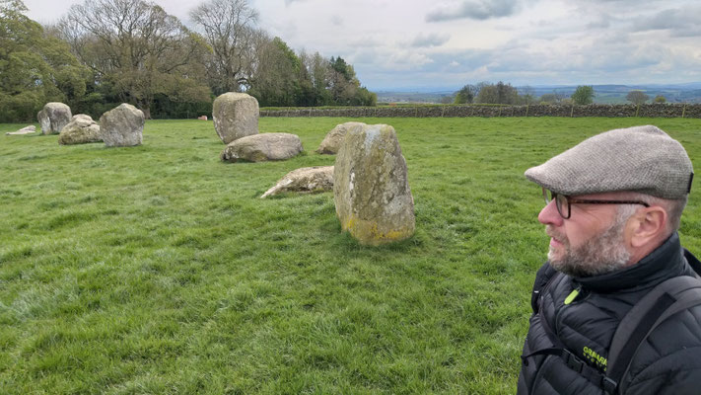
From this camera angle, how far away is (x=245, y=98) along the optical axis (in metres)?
18.2

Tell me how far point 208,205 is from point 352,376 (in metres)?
5.85

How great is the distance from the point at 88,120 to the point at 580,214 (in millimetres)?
23120

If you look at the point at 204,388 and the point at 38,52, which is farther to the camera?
the point at 38,52

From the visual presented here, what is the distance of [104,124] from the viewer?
16562 millimetres

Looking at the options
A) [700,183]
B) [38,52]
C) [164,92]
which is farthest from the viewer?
[164,92]

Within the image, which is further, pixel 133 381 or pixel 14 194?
pixel 14 194

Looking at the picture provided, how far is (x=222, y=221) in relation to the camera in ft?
24.0

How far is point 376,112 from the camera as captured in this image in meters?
36.6

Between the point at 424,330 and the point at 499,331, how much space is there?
0.75 m

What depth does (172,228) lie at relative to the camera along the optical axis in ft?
22.8

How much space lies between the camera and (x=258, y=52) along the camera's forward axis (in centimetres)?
5050

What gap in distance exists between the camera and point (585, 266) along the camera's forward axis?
5.52ft

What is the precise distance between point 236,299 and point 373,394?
209 centimetres

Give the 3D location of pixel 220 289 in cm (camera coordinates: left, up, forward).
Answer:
(160, -114, 480)

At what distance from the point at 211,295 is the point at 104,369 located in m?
1.36

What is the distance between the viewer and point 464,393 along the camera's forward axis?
3195 mm

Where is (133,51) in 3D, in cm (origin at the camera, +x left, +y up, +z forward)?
(2195, 1472, 3944)

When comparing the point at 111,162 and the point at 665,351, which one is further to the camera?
the point at 111,162

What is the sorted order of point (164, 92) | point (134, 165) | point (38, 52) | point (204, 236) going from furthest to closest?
point (164, 92) > point (38, 52) > point (134, 165) > point (204, 236)

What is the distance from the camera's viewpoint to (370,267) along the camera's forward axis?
5.26m

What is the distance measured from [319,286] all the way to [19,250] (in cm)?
475

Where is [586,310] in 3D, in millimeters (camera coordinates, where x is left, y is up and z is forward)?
(-1034, -495, 1710)
